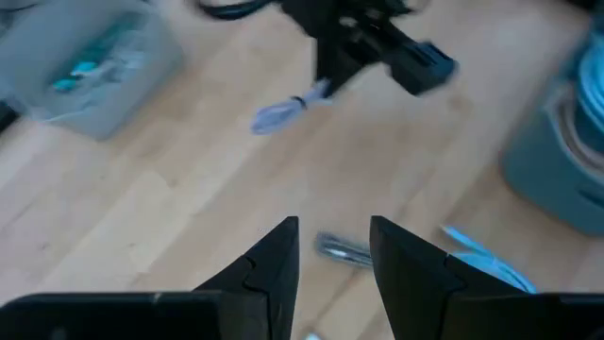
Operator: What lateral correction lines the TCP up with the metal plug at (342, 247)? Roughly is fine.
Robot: Right by 3 cm.
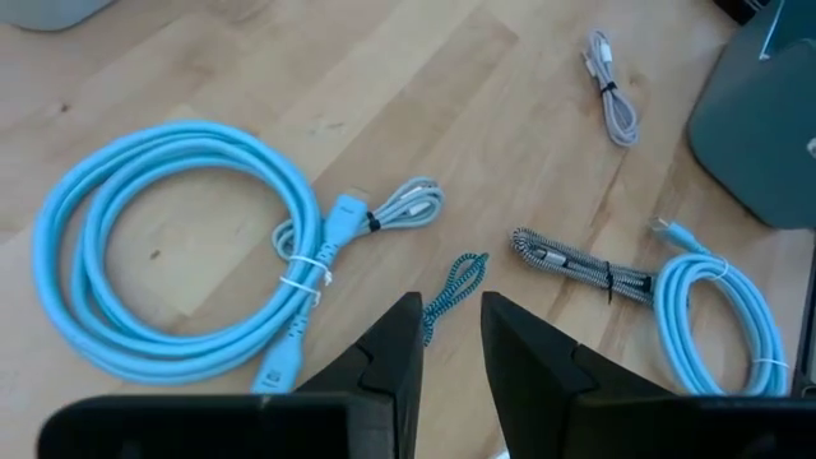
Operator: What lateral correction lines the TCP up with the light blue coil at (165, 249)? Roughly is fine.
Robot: Left by 15 cm.
